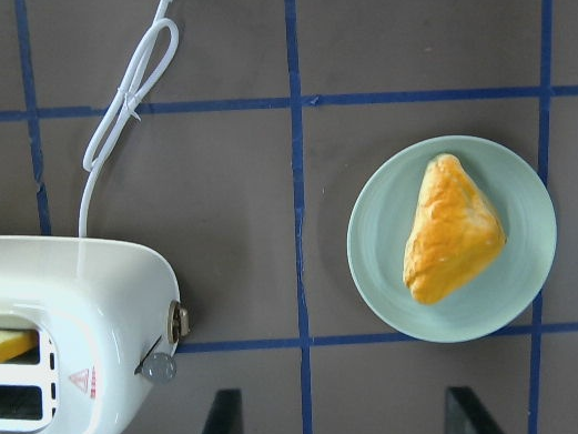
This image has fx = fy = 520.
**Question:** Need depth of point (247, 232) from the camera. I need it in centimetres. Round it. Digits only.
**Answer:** 50

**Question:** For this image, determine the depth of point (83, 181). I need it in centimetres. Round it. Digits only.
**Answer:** 50

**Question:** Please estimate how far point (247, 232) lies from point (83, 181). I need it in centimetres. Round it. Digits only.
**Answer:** 16

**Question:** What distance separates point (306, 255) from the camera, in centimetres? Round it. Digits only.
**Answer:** 51

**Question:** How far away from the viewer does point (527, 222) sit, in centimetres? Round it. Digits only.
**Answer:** 49

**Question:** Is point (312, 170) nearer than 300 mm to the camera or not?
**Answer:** Nope.

